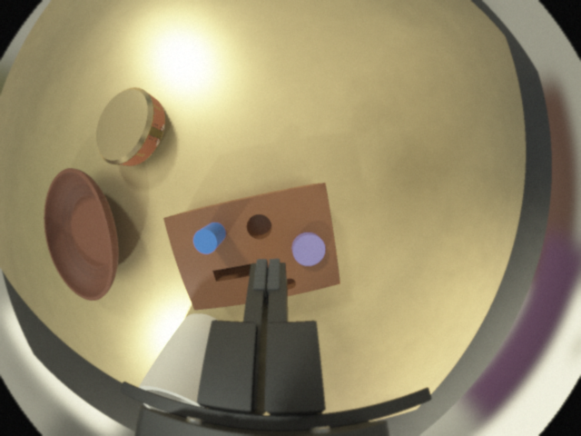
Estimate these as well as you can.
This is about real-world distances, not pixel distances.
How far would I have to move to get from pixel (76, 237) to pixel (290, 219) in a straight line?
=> Roughly 303 millimetres.
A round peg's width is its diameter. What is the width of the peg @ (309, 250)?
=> Roughly 25 millimetres.
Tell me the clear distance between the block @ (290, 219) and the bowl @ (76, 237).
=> Roughly 77 millimetres.
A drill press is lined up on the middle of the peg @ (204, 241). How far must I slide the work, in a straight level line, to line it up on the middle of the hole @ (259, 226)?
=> Roughly 35 millimetres.
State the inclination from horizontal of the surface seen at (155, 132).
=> Roughly 90 degrees.
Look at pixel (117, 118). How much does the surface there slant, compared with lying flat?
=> Roughly 0 degrees.
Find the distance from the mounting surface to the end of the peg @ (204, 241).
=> Roughly 27 millimetres.
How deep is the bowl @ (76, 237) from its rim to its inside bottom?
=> Roughly 36 millimetres.
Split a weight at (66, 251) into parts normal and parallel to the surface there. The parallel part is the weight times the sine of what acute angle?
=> Roughly 41 degrees.
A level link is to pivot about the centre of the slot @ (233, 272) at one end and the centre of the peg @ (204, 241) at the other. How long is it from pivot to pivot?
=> Roughly 36 millimetres.
